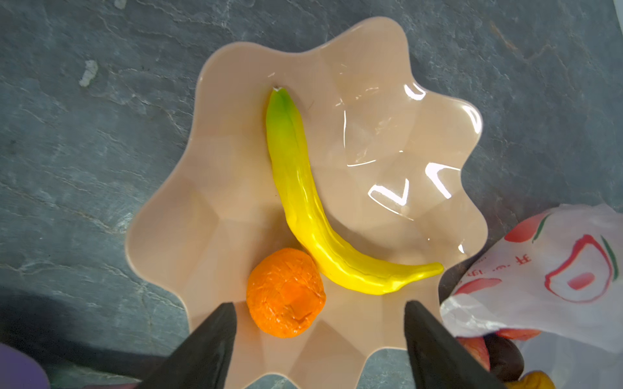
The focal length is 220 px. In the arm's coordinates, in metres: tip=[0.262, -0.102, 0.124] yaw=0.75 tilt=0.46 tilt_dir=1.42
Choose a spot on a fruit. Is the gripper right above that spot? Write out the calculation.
Fruit: at (286, 297)
Spot straight below the gripper: (269, 232)
Error right in the image ≈ 0.002 m
Error up in the image ≈ -0.029 m
Image right, in the arm's axes = (cos(yaw), sin(yaw)) = (cos(0.75), sin(0.75)) = (0.732, 0.682)
Image up, in the arm's axes = (-sin(yaw), cos(yaw)) = (-0.682, 0.732)
Move = error right × image right + error up × image up = 0.002 × (0.732, 0.682) + (-0.029) × (-0.682, 0.732) = (0.021, -0.020) m
Target = tip + move = (0.262, -0.102) + (0.021, -0.020) = (0.283, -0.122) m
Distance to move = √(0.021² + (-0.020)²) = 0.029 m
Lined up (within 0.02 m)? 0.029 ≥ 0.02, so no
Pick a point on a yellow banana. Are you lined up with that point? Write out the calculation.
Yellow banana: at (371, 276)
Spot straight below the gripper: (269, 232)
Error right in the image ≈ 0.074 m
Error up in the image ≈ -0.031 m
Image right, in the arm's axes = (cos(yaw), sin(yaw)) = (cos(0.75), sin(0.75)) = (0.732, 0.682)
Image up, in the arm's axes = (-sin(yaw), cos(yaw)) = (-0.682, 0.732)
Move = error right × image right + error up × image up = 0.074 × (0.732, 0.682) + (-0.031) × (-0.682, 0.732) = (0.075, 0.028) m
Target = tip + move = (0.262, -0.102) + (0.075, 0.028) = (0.337, -0.074) m
Distance to move = √(0.075² + 0.028²) = 0.080 m
Lined up (within 0.02 m)? 0.080 ≥ 0.02, so no
